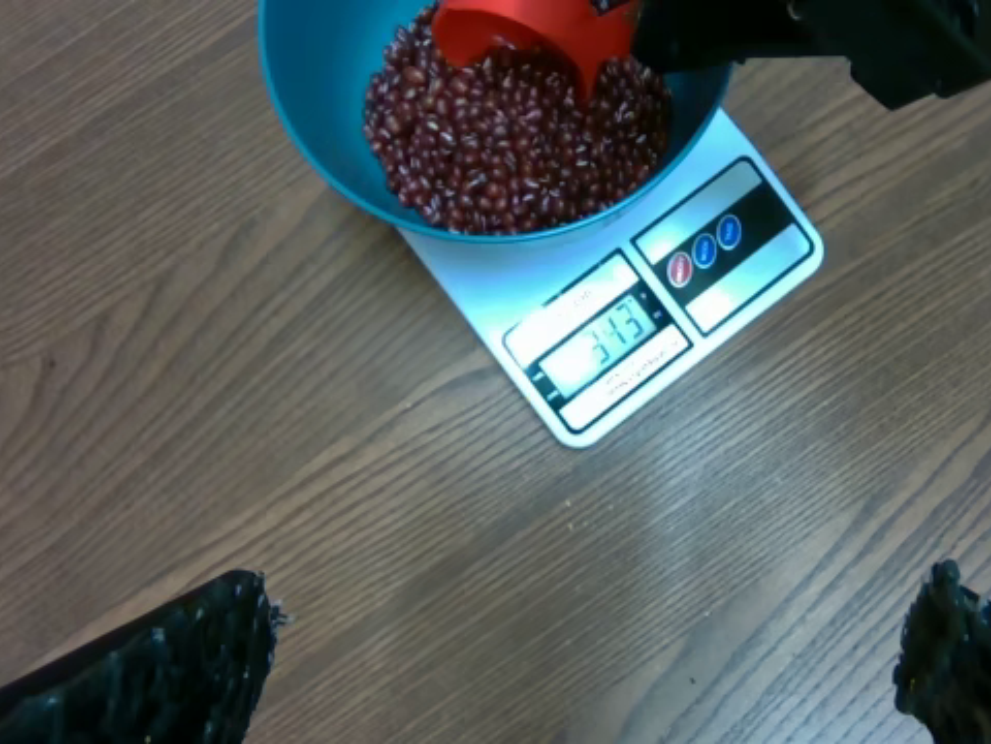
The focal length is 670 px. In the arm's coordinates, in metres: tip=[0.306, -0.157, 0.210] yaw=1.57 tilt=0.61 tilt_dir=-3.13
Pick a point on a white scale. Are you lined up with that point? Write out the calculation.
White scale: at (599, 306)
Spot straight below the gripper: (599, 518)
Gap right in the image ≈ -0.001 m
Gap up in the image ≈ 0.094 m
Image right, in the arm's axes = (cos(yaw), sin(yaw)) = (cos(1.57), sin(1.57)) = (0.001, 1.000)
Image up, in the arm's axes = (-sin(yaw), cos(yaw)) = (-1.000, 0.001)
Move = gap right × image right + gap up × image up = -0.001 × (0.001, 1.000) + 0.094 × (-1.000, 0.001) = (-0.094, -0.001) m
Goal = tip + move = (0.306, -0.157) + (-0.094, -0.001) = (0.212, -0.158) m
Distance to move = √((-0.094)² + (-0.001)²) = 0.094 m
Lined up (within 0.02 m)? 0.094 ≥ 0.02, so no
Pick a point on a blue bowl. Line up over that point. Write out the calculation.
Blue bowl: at (323, 38)
Spot straight below the gripper: (599, 518)
Gap right in the image ≈ -0.108 m
Gap up in the image ≈ 0.185 m
Image right, in the arm's axes = (cos(yaw), sin(yaw)) = (cos(1.57), sin(1.57)) = (0.001, 1.000)
Image up, in the arm's axes = (-sin(yaw), cos(yaw)) = (-1.000, 0.001)
Move = gap right × image right + gap up × image up = -0.108 × (0.001, 1.000) + 0.185 × (-1.000, 0.001) = (-0.185, -0.108) m
Goal = tip + move = (0.306, -0.157) + (-0.185, -0.108) = (0.121, -0.265) m
Distance to move = √((-0.185)² + (-0.108)²) = 0.214 m
Lined up before the move (within 0.02 m)? 0.214 ≥ 0.02, so no
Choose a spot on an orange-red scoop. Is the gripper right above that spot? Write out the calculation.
Orange-red scoop: at (517, 29)
Spot straight below the gripper: (599, 518)
Gap right in the image ≈ -0.034 m
Gap up in the image ≈ 0.190 m
Image right, in the arm's axes = (cos(yaw), sin(yaw)) = (cos(1.57), sin(1.57)) = (0.001, 1.000)
Image up, in the arm's axes = (-sin(yaw), cos(yaw)) = (-1.000, 0.001)
Move = gap right × image right + gap up × image up = -0.034 × (0.001, 1.000) + 0.190 × (-1.000, 0.001) = (-0.190, -0.034) m
Goal = tip + move = (0.306, -0.157) + (-0.190, -0.034) = (0.116, -0.191) m
Distance to move = √((-0.190)² + (-0.034)²) = 0.193 m
Lined up (within 0.02 m)? 0.193 ≥ 0.02, so no
